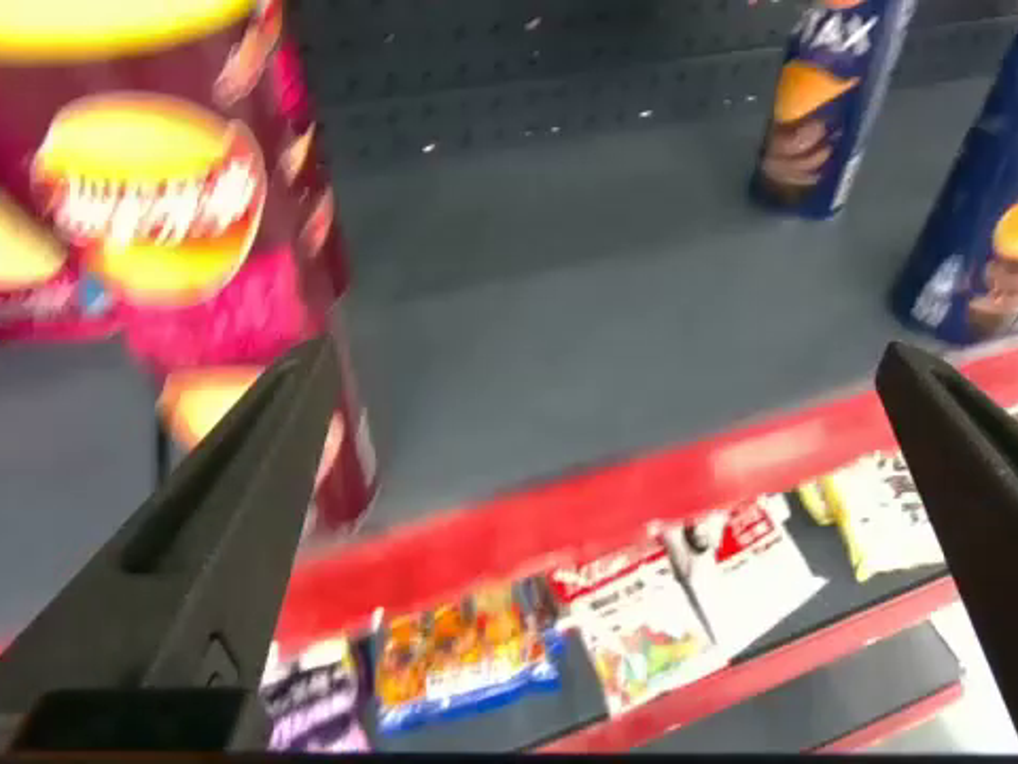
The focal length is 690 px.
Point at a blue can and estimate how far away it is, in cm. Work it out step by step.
Location: (847, 39)
Edges: (778, 82), (875, 115)
Size in the image = sqrt((875 - 778)^2 + (115 - 82)^2) = 102 px
Real size ≈ 6.1 cm
Distance from the camera = focal length * real size / size in the image = 690 * 6.1 / 102 = 41.3 cm
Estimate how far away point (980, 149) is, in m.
0.331
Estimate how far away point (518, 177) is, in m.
0.481
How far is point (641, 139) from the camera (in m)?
0.525
